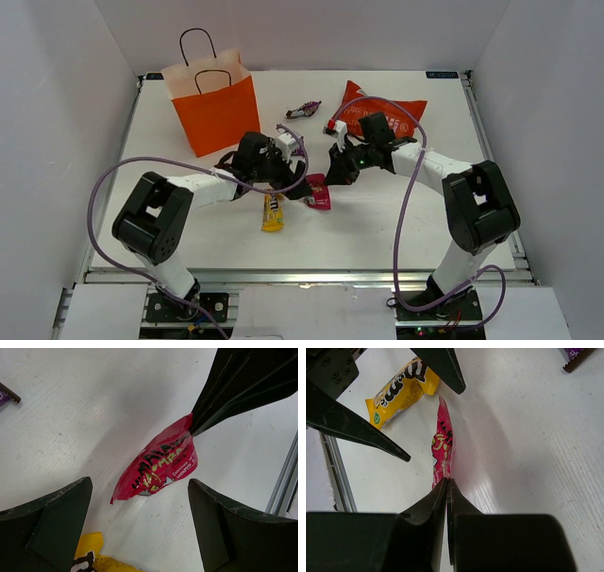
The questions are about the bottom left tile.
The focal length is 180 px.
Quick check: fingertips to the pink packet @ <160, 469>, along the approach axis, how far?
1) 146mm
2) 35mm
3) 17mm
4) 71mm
3) 17mm
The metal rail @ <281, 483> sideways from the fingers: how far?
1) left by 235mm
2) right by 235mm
2) right by 235mm
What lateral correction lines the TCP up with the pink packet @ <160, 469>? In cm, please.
right by 1.9cm
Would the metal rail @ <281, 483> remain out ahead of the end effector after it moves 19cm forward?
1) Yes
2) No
2) No
